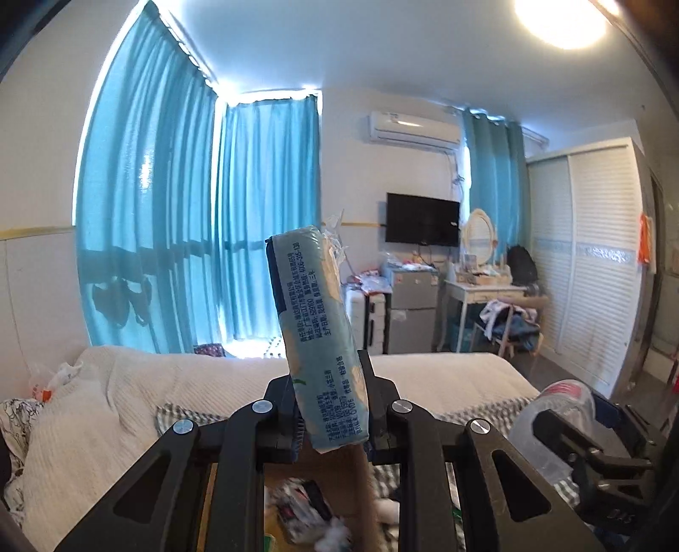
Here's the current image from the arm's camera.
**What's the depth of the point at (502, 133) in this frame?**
1.93 m

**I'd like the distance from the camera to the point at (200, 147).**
1.62 m

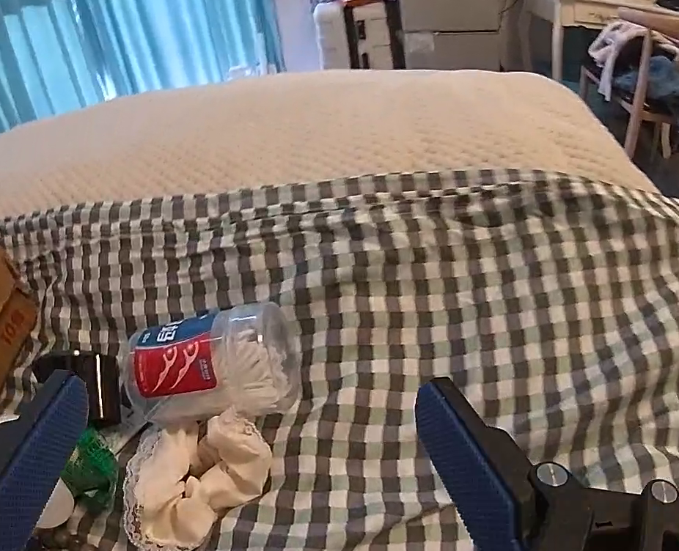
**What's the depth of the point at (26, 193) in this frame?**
0.36 m

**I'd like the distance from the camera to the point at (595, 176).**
0.29 m

